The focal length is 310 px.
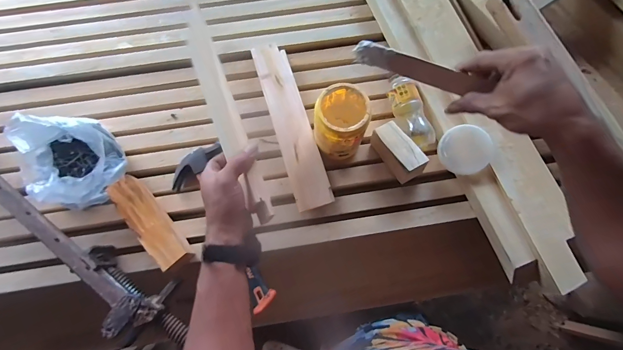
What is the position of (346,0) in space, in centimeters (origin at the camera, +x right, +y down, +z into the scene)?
(8.1, -40.4, 71.4)

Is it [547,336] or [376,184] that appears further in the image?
[547,336]

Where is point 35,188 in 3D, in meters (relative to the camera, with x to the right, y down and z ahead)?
(-0.468, 0.023, 0.529)

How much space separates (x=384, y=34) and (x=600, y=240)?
0.533 metres

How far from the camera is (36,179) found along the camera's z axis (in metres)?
0.562

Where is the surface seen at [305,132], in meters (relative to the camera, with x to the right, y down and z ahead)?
(-0.012, -0.084, 0.609)

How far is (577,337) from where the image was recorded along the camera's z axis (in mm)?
1325

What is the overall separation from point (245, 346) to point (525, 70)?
44.1 centimetres

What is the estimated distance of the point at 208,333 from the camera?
1.151ft

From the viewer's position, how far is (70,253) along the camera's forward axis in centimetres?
50.0

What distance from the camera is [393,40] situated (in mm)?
649

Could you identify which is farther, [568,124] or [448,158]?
[448,158]

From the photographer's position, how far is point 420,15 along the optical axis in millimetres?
640

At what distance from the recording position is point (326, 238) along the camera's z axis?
0.589m

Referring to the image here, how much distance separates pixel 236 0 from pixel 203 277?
2.129ft

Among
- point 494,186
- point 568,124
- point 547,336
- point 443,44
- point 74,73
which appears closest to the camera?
point 568,124

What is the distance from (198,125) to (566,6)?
31.82 inches

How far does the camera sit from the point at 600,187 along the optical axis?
328mm

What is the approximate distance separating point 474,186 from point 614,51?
414 mm

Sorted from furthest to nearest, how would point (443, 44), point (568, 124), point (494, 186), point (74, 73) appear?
point (74, 73), point (443, 44), point (494, 186), point (568, 124)

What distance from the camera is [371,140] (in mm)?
631

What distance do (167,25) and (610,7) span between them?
3.065 feet

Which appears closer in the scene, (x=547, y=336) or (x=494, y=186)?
(x=494, y=186)
